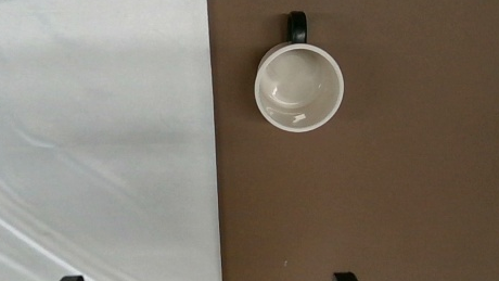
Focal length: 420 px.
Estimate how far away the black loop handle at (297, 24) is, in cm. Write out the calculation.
Actual size: about 3.5 cm
Opposite edges: (297, 11), (297, 42)
Size in the image = 42 - 11 = 31 px
Depth = focal length * actual size / size in the image = 420 * 3.5 / 31 = 47.4 cm
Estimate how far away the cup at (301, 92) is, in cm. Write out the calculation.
Actual size: about 10.4 cm
Opposite edges: (272, 47), (322, 124)
Size in the image = sqrt((322 - 272)^2 + (124 - 47)^2) = 92 px
Depth = focal length * actual size / size in the image = 420 * 10.4 / 92 = 47.5 cm
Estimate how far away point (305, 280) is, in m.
0.613
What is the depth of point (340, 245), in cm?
59.4
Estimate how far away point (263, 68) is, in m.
0.466
